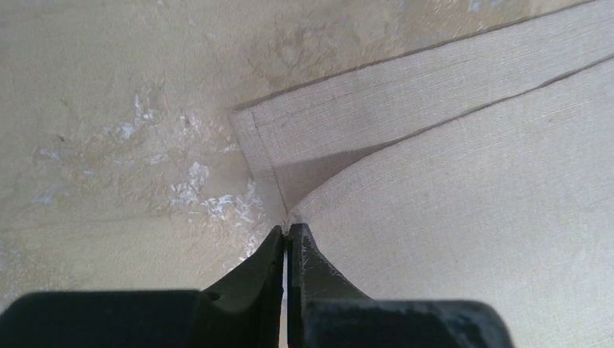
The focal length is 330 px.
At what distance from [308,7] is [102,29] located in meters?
0.090

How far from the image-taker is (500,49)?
0.543 ft

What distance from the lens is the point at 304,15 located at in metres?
0.151

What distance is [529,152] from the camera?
18.6 centimetres

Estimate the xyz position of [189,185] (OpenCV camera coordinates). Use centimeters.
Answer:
(-6.0, 0.6, 17.0)

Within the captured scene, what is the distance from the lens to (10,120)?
151 mm

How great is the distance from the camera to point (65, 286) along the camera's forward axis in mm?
180

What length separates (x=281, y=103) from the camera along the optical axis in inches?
6.38

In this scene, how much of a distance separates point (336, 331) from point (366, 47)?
5.89 inches

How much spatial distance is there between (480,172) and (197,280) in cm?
17.3

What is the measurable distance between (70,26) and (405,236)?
0.195 m

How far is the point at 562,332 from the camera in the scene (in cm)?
23.7

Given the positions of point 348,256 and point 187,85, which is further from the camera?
point 348,256

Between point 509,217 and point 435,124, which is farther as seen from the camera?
point 509,217

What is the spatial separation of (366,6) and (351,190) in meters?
0.091

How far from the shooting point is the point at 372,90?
0.165 metres

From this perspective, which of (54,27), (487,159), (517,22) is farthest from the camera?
(487,159)

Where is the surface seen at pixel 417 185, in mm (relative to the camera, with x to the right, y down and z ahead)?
(62, 6, 185)

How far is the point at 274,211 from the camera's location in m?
0.181

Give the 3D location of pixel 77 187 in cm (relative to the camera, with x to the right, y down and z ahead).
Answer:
(-11.4, 0.7, 16.4)

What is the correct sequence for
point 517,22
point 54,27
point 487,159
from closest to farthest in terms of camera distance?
point 54,27
point 517,22
point 487,159

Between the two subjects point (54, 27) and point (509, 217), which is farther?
point (509, 217)

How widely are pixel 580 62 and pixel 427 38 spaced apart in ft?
0.287
